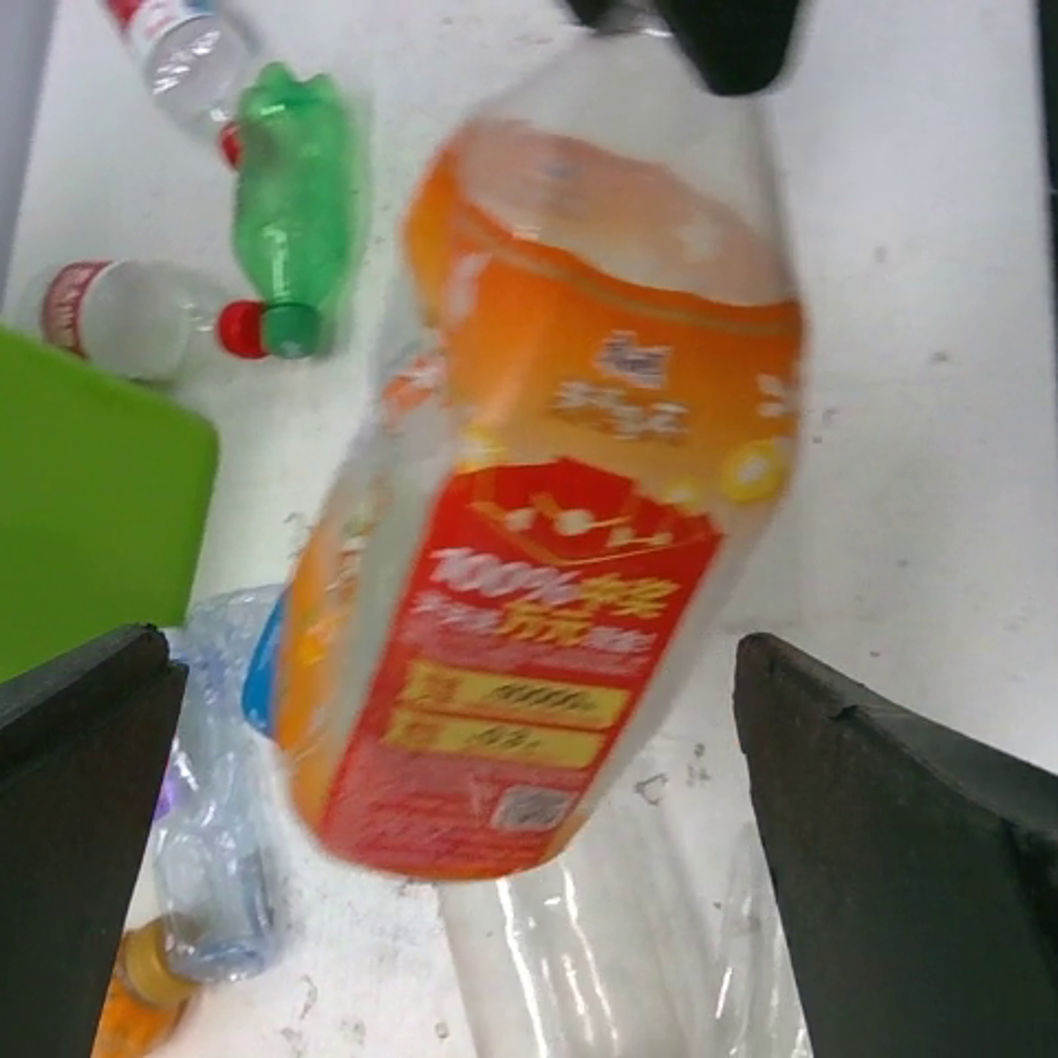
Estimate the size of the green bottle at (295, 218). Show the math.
Real size: about 15.6 cm
Edge pixels: (295, 78), (295, 358)
Apparent size = 358 - 78 = 280 px
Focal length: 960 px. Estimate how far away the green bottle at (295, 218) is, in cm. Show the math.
Depth = focal length * real size / apparent size = 960 * 15.6 / 280 = 53.5 cm
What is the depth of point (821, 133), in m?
0.394
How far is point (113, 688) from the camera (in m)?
0.125
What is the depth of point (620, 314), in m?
0.137
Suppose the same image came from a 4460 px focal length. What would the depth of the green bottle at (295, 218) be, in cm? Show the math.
Depth = focal length * real size / apparent size = 4460 * 15.6 / 280 = 248.5 cm
